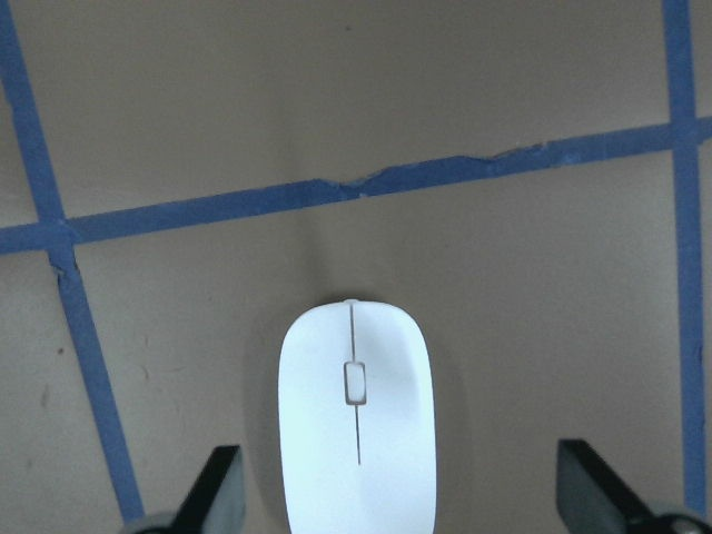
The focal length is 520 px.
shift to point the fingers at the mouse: Left 0.014 m and up 0.014 m
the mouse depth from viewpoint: 0.185 m
